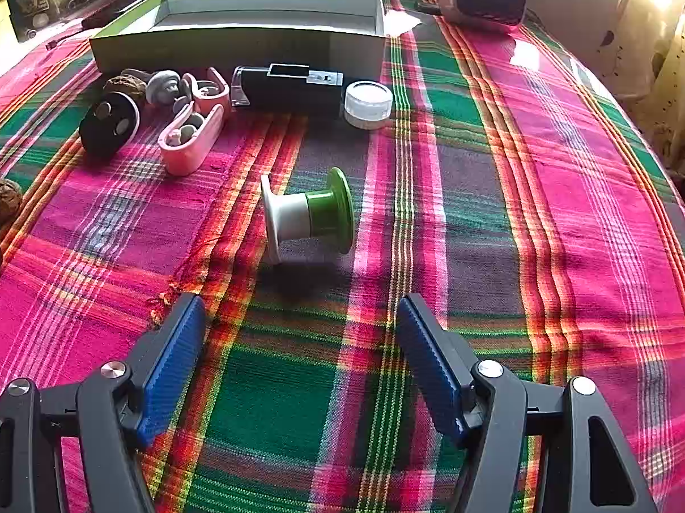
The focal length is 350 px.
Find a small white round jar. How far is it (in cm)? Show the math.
Pixel: (368, 104)
Opposite edges: (343, 102), (392, 109)
Span in pixels = √((392 − 343)² + (109 − 102)²) = 49 px
True span ≈ 2.8 cm
Distance = focal length × true span / span in pixels = 350 × 2.8 / 49 = 20.0 cm
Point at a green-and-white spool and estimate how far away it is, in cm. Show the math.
Pixel: (309, 213)
Opposite edges: (265, 220), (353, 209)
Span in pixels = √((353 − 265)² + (220 − 209)²) = 89 px
True span ≈ 3.0 cm
Distance = focal length × true span / span in pixels = 350 × 3.0 / 89 = 11.8 cm
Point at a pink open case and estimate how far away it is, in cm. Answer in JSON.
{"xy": [189, 136], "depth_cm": 17.4}
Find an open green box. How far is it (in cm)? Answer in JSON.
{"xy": [243, 50], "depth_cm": 22.7}
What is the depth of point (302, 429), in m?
0.096
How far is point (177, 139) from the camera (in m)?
0.170
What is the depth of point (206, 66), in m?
0.243
